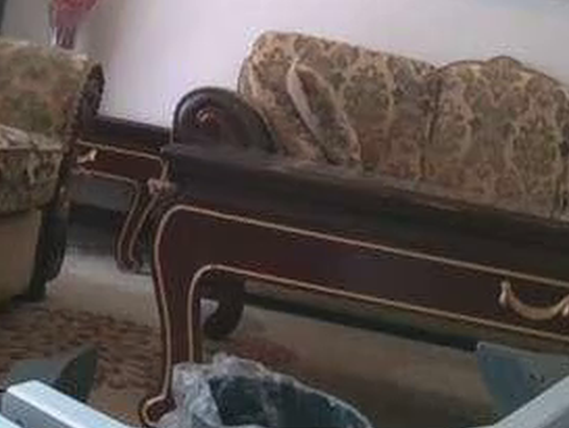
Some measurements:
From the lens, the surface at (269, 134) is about 105 inches away.
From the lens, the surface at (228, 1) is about 137 inches away.
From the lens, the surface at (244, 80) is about 124 inches away.
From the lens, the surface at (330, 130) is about 108 inches away.
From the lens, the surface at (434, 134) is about 125 inches away.
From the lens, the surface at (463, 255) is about 57 inches away.
